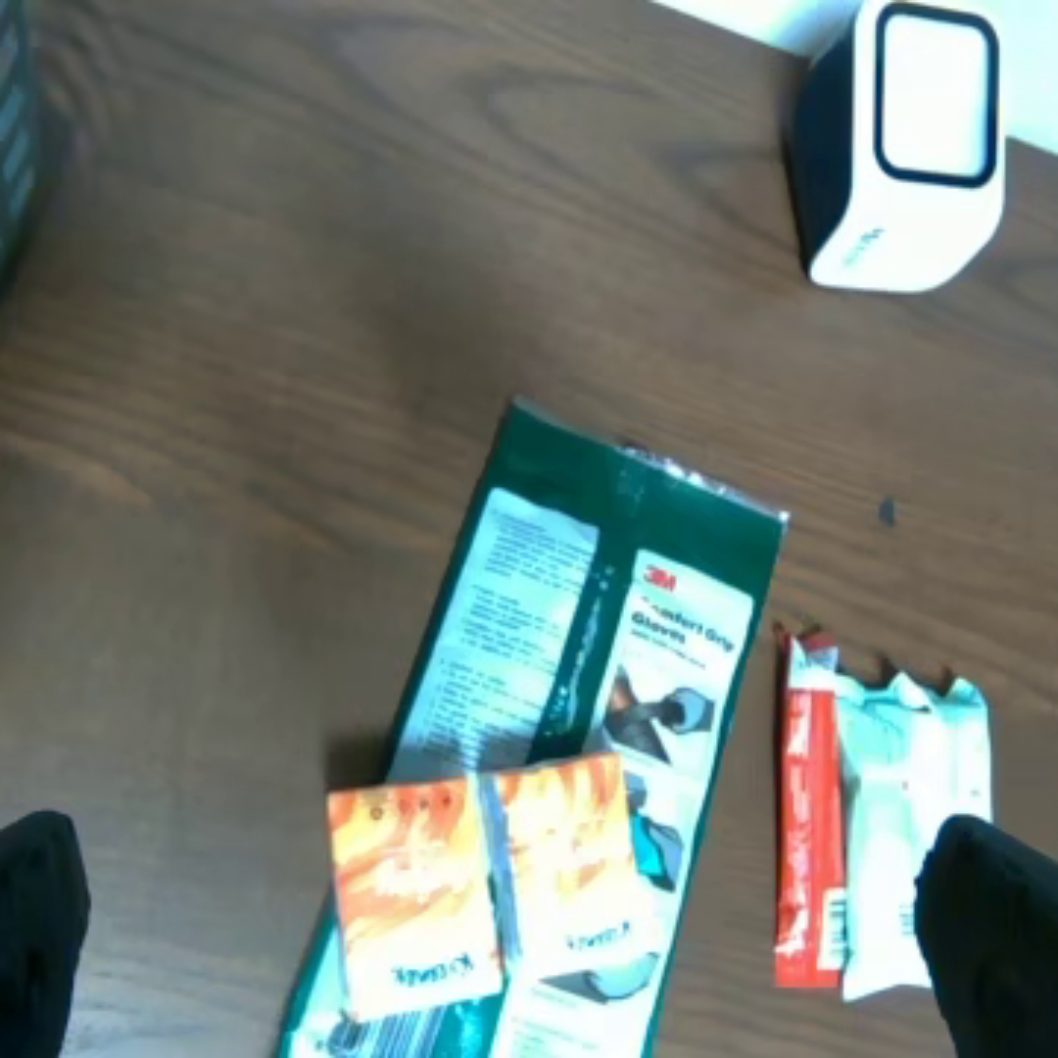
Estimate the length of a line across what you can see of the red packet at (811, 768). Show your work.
True size ≈ 14.7 cm
Edges: (811, 636), (811, 985)
Apparent size = 985 - 636 = 349 px
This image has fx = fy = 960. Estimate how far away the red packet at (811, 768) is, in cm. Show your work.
Depth = focal length · true size / apparent size = 960 · 14.7 / 349 = 40.4 cm
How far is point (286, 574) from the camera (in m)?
0.389
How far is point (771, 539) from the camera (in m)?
0.447
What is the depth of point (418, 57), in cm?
47.9
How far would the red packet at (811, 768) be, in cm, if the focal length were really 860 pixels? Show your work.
Depth = focal length · true size / apparent size = 860 · 14.7 / 349 = 36.2 cm
